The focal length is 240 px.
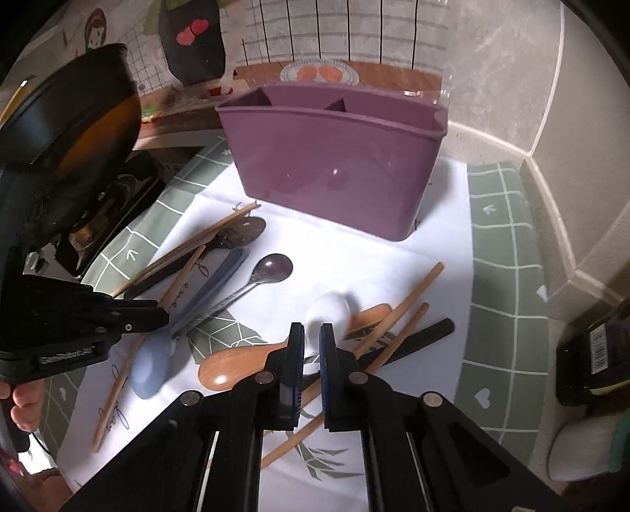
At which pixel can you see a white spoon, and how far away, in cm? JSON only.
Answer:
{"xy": [328, 310], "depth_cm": 14.4}

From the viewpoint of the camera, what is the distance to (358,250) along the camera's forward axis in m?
0.202

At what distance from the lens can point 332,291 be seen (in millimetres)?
180

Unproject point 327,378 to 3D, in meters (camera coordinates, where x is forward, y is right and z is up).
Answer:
(0.084, 0.005, -0.042)

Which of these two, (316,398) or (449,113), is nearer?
(316,398)

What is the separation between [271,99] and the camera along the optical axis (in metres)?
0.215

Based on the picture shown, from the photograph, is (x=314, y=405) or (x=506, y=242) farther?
(x=506, y=242)

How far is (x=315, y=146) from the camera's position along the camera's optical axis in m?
0.160

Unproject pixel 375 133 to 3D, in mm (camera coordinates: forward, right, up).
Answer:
(131, 39, 84)

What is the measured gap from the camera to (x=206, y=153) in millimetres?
298

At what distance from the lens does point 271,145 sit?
17.7cm

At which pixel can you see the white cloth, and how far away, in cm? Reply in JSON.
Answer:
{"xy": [433, 236], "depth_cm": 20.6}

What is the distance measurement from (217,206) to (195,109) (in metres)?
0.299

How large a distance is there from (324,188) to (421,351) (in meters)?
0.146

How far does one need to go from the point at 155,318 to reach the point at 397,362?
0.178 m

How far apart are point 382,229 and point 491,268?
4.32 inches

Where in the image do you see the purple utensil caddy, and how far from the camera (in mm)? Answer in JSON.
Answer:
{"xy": [335, 166], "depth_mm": 168}

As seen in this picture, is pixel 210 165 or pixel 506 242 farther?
pixel 210 165

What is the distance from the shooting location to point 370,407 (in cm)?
6.5

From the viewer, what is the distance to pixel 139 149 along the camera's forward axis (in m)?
0.422
